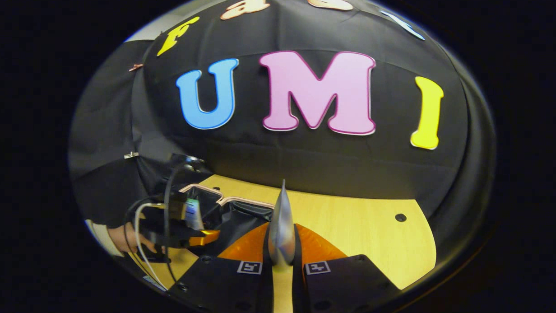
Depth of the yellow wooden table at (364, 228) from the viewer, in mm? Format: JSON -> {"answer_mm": 373}
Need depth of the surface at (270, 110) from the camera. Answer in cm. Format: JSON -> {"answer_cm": 45.2}
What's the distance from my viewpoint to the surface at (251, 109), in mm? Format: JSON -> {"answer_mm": 472}
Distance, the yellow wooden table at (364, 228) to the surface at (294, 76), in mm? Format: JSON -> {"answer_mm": 612}
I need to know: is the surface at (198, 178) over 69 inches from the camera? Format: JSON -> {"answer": false}
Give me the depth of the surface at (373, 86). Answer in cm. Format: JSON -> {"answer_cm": 31.7}
